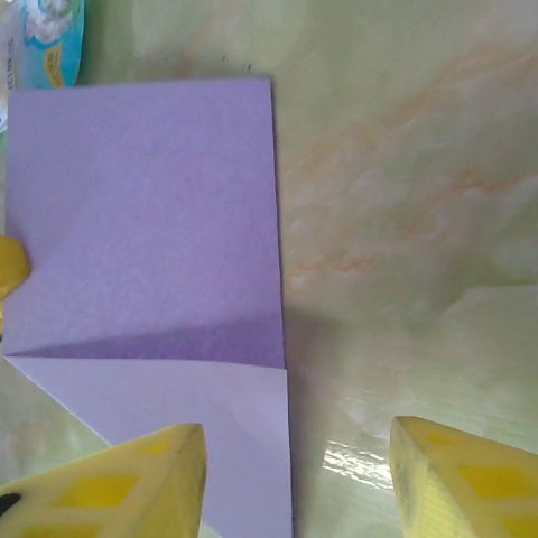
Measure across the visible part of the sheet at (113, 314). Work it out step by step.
True size ≈ 9.7 cm
Edge pixels: (3, 320), (281, 306)
Apparent size = √((281 − 3)² + (320 − 306)²) = 278 px
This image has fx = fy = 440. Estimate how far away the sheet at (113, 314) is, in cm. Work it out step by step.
Distance = focal length × true size ÷ apparent size = 440 × 9.7 ÷ 278 = 15.4 cm
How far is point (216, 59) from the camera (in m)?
0.187
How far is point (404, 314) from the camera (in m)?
0.137
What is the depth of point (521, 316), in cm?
11.7
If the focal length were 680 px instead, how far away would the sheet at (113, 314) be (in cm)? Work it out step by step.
Distance = focal length × true size ÷ apparent size = 680 × 9.7 ÷ 278 = 23.7 cm
